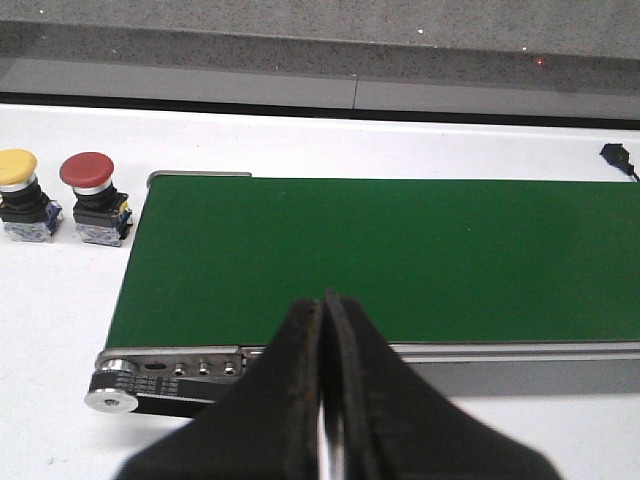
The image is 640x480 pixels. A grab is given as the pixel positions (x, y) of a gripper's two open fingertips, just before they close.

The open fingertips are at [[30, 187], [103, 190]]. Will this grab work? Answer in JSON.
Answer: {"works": false, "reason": "finger_hits_object"}

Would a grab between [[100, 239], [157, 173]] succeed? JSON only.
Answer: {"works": false, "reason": "slips"}

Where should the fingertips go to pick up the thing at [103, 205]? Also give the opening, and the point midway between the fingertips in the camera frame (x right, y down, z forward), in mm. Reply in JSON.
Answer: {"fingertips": [[55, 206], [134, 185]], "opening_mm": 61, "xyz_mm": [-182, -18, 400]}

